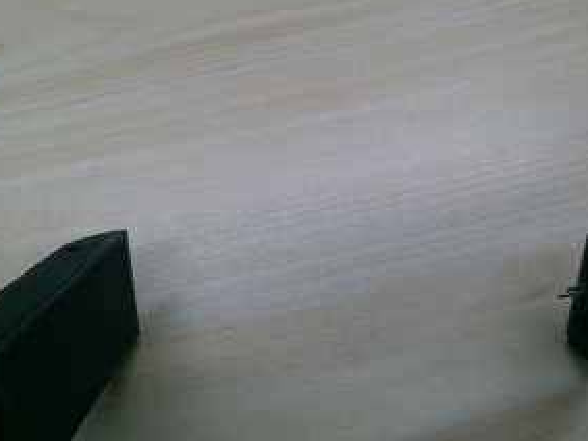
The range from the camera to the point at x=198, y=179 is 11.8 centimeters.
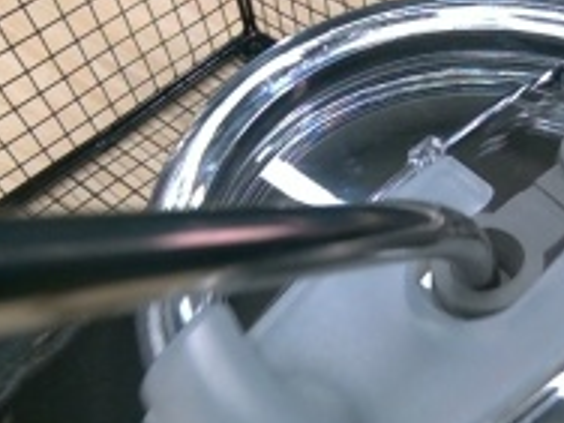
The range from the camera to the point at x=106, y=136 is 34.6 centimeters.
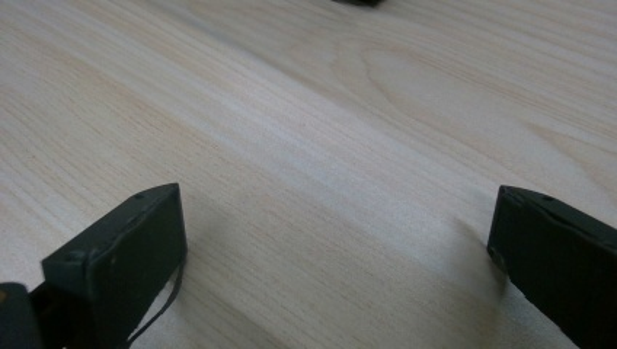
The range from the camera to the point at x=166, y=160 is 11.2 centimeters.
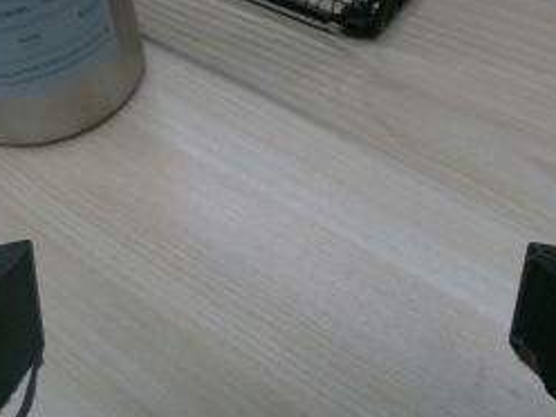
The range from the camera to the point at x=290, y=175 is 18.5 centimeters.
